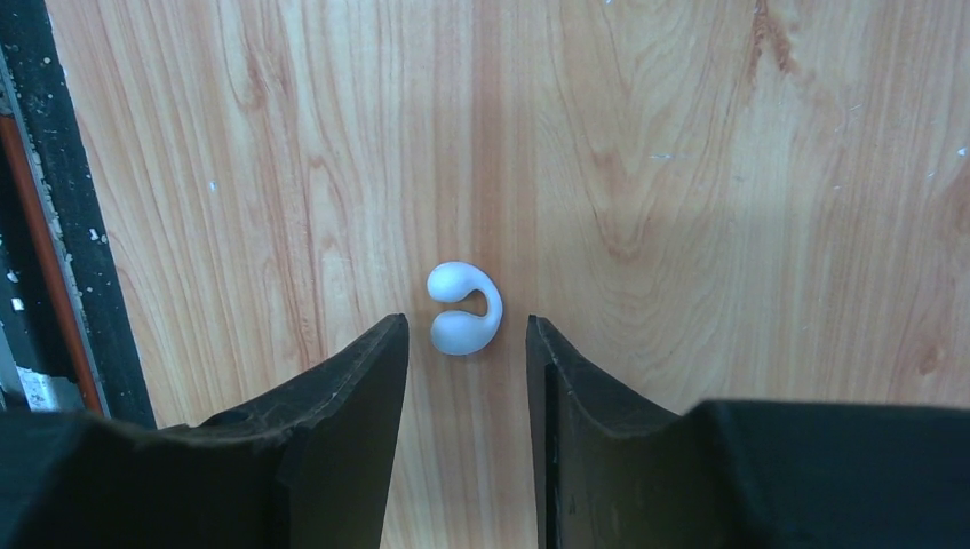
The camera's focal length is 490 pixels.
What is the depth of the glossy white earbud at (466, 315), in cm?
15.6
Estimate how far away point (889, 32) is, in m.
0.129
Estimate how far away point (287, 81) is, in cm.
14.2
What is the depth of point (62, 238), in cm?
16.9
